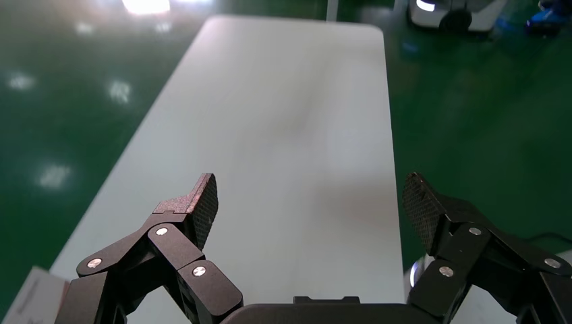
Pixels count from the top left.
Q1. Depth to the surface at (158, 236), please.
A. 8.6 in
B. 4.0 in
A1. B.

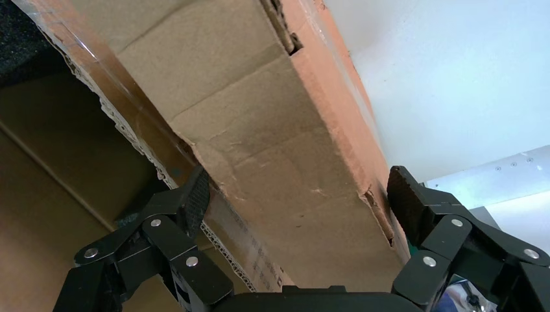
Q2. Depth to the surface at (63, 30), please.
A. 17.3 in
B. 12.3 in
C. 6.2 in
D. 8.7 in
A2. C.

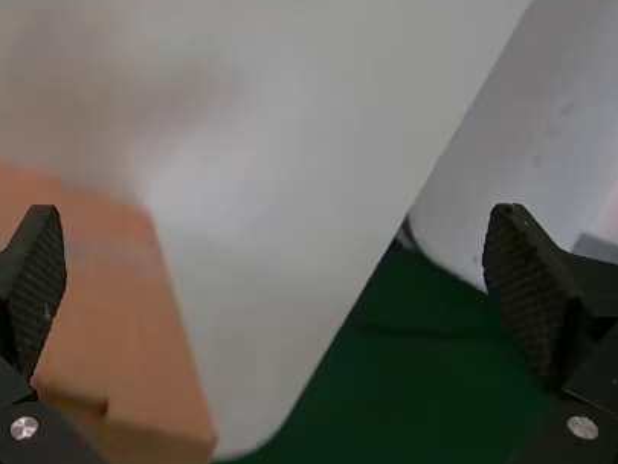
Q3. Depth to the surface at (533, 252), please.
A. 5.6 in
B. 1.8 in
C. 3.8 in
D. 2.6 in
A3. A.

